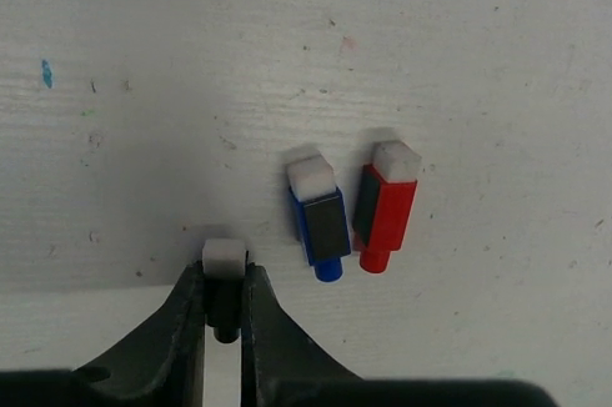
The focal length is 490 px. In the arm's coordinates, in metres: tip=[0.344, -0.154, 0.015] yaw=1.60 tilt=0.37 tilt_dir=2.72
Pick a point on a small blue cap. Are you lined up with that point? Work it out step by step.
Small blue cap: pixel (329, 270)
Spot straight below the gripper: (231, 272)
Offset right in the picture ~ 0.030 m
Offset up in the picture ~ 0.000 m
Picture right, in the arm's axes = (cos(yaw), sin(yaw)) = (cos(1.60), sin(1.60)) = (-0.029, 1.000)
Picture up, in the arm's axes = (-sin(yaw), cos(yaw)) = (-1.000, -0.029)
Move = offset right * picture right + offset up * picture up = 0.030 * (-0.029, 1.000) + 0.000 * (-1.000, -0.029) = (-0.001, 0.030) m
New position = tip + move = (0.344, -0.154) + (-0.001, 0.030) = (0.343, -0.124) m
Length of the move = sqrt((-0.001)**2 + 0.030**2) = 0.030 m
Lined up (within 0.02 m)? 0.030 >= 0.02, so no
